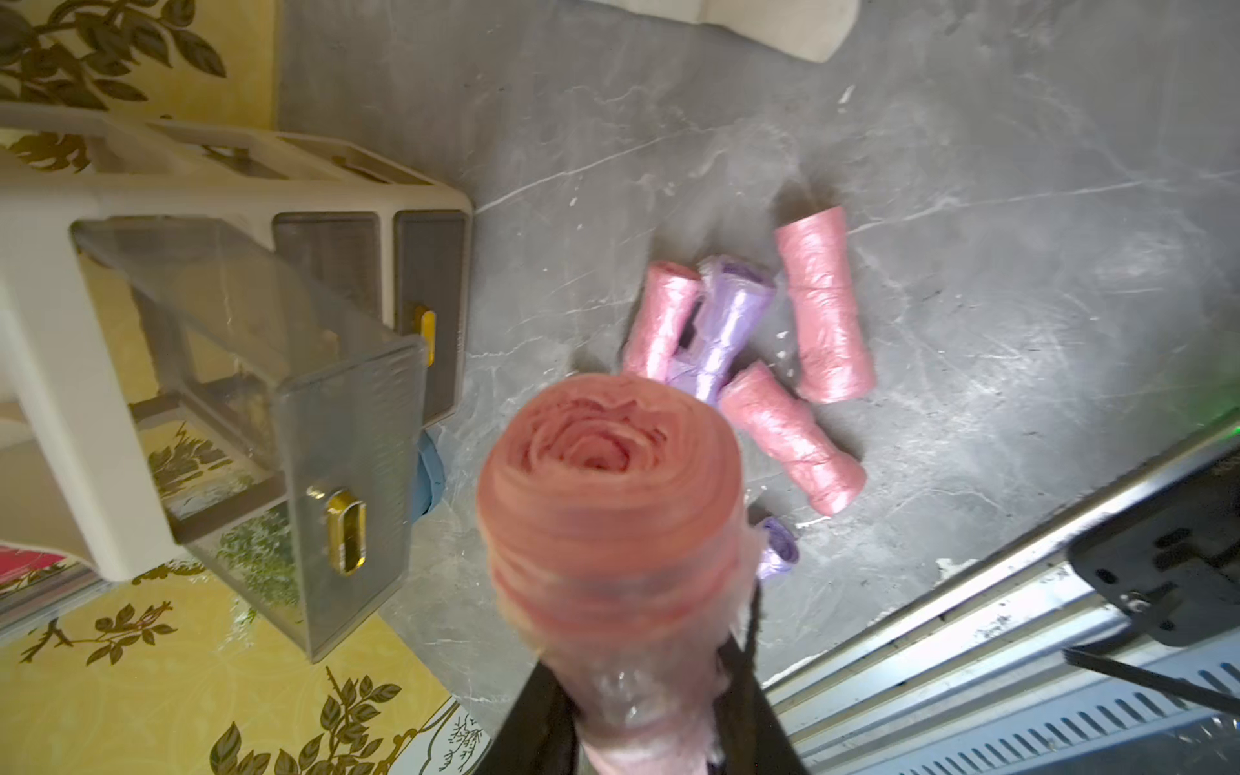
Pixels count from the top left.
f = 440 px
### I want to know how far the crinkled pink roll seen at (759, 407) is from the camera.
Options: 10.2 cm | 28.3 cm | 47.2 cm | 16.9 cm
28.3 cm

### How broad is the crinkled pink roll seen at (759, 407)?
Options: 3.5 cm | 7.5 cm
3.5 cm

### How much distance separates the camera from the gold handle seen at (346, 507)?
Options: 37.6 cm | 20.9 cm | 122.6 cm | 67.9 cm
20.9 cm

